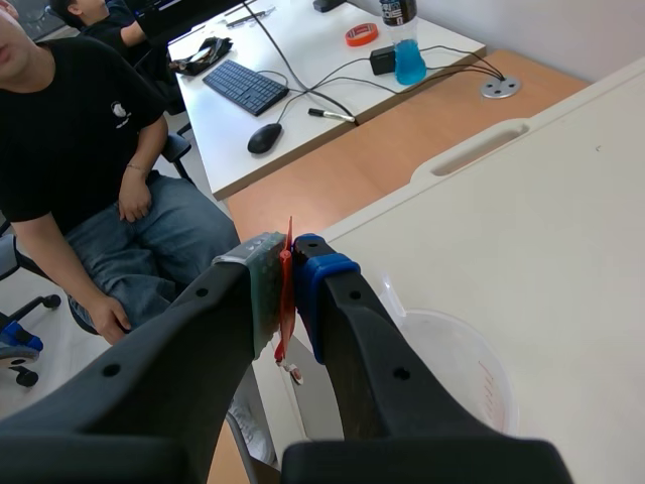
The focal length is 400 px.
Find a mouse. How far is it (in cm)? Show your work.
Position in the image: (264, 138)
Endpoints: (250, 153), (279, 124)
Size in pixels = sqrt((279 - 250)^2 + (153 - 124)^2) = 41 px
Real size ≈ 9.7 cm
Depth = focal length * real size / size in pixels = 400 * 9.7 / 41 = 94.6 cm
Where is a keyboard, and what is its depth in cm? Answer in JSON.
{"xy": [247, 87], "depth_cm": 109.9}
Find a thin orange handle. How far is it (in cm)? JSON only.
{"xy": [287, 303], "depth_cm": 12.5}
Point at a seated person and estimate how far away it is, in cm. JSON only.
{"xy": [87, 150], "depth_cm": 100.8}
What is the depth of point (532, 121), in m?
0.379
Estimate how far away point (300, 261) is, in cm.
11.6
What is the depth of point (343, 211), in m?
0.700
